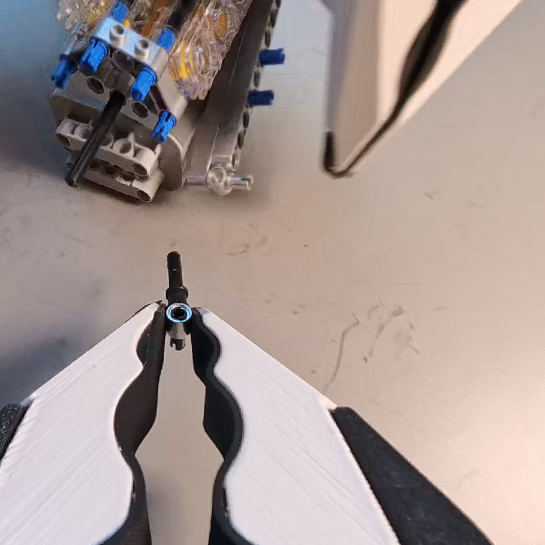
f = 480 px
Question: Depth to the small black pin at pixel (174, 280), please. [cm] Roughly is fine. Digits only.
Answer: 15

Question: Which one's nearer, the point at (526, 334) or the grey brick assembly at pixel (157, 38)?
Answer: grey brick assembly at pixel (157, 38)

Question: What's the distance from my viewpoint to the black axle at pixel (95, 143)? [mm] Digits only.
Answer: 165

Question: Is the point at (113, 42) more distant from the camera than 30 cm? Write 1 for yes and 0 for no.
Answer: 0

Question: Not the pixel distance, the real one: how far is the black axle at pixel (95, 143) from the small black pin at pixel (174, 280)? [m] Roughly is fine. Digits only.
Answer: 0.06

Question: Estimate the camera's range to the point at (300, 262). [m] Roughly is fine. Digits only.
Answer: 0.20

